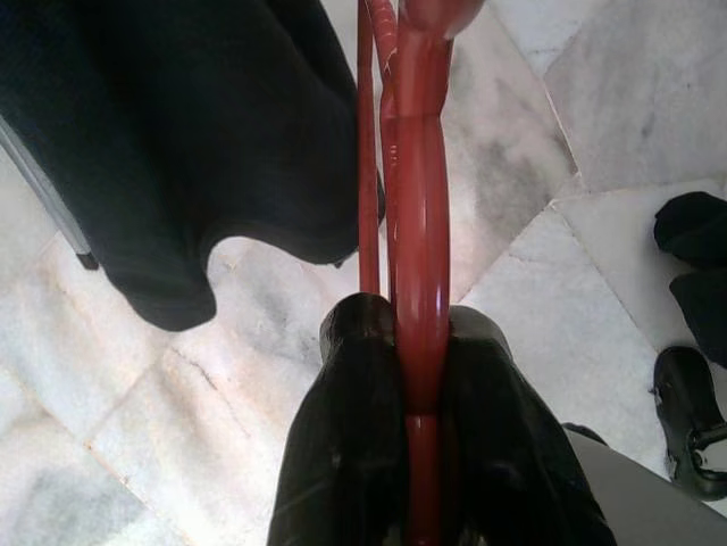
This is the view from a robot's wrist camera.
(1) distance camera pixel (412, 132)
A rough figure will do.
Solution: 7 centimeters
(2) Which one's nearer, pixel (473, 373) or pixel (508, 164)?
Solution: Pixel (473, 373)
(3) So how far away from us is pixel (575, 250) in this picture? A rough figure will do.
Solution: 65 centimeters
